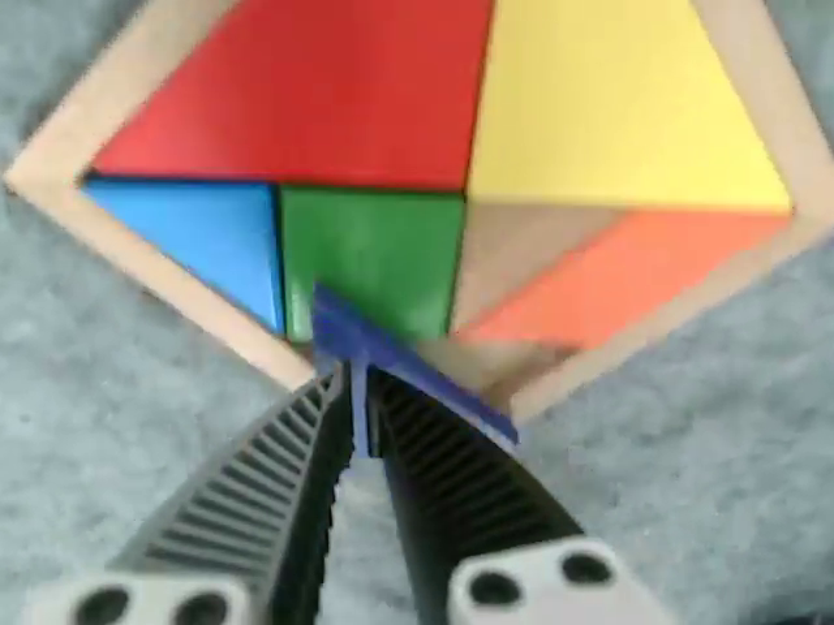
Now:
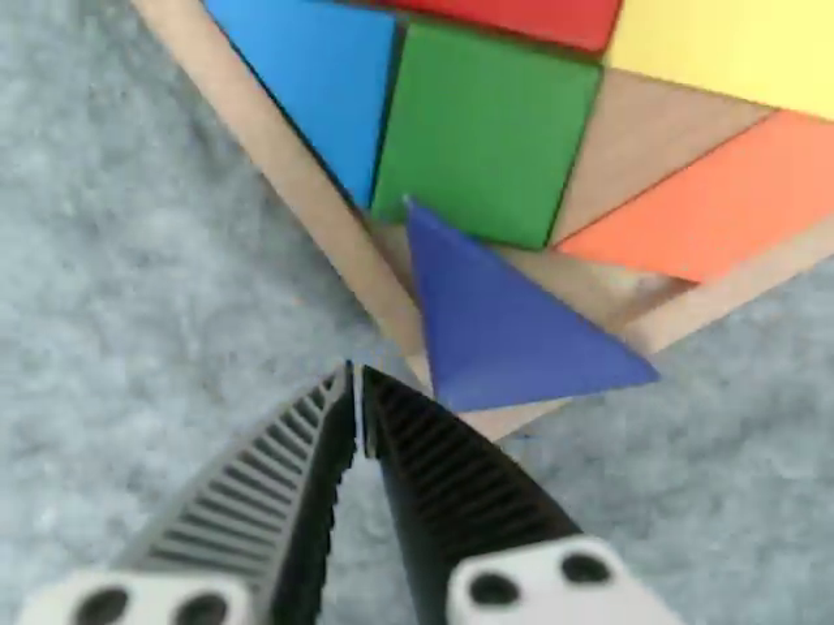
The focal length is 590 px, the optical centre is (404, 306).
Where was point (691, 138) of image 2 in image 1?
[559, 239]
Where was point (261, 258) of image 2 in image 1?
[221, 369]
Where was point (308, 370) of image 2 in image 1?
hidden
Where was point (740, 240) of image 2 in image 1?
[624, 306]
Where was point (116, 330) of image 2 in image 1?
[124, 430]
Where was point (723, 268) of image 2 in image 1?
[613, 330]
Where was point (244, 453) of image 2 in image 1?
on the gripper
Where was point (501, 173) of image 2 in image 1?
[397, 293]
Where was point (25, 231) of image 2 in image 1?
[33, 375]
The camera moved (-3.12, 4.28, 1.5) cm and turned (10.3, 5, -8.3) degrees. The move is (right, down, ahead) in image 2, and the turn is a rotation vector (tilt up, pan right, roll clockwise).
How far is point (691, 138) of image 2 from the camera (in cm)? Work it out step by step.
Match in image 1: (559, 239)
Lens distortion: small
Corrected for the turn = (559, 239) rotated by (-10.3, -5, 8.3) degrees = (505, 364)
Parallax in y = 364 - 138 = 226 px
Pixels from centre = 364 - 306 = 58 px
Depth = (focal length * move down - pixels from centre * move ahead) / parallax = (590 * 4.28 - 58 * 1.5) / 226 = (2525.2 - 87) / 226 = 2438.2 / 226 = 10.8 cm
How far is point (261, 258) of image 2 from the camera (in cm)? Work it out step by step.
Match in image 1: (221, 369)
Lens distortion: small
Corrected for the turn = (221, 369) rotated by (-10.3, -5, 8.3) degrees = (140, 450)
Parallax in y = 450 - 258 = 192 px
Pixels from centre = 450 - 306 = 144 px
Depth = (focal length * move down - pixels from centre * move ahead) / parallax = (590 * 4.28 - 144 * 1.5) / 192 = (2525.2 - 216) / 192 = 2309.2 / 192 = 12.0 cm
